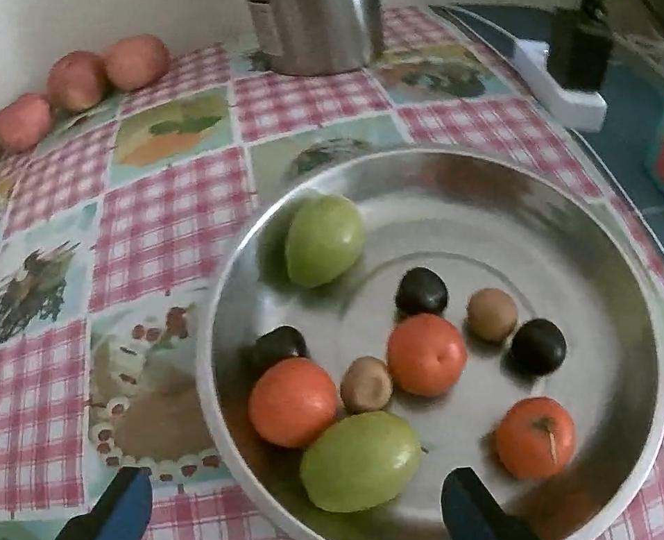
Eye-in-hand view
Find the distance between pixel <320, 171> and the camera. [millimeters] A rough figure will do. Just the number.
247
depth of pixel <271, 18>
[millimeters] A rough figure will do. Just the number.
344
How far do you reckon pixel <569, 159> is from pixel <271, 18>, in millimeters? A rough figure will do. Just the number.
278
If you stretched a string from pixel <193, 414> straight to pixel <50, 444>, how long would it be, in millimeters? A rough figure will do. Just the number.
101
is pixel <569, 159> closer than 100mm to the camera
Nope
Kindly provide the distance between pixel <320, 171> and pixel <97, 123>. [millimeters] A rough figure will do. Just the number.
308
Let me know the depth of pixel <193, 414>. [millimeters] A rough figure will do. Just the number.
203
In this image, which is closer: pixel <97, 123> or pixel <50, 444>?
pixel <50, 444>
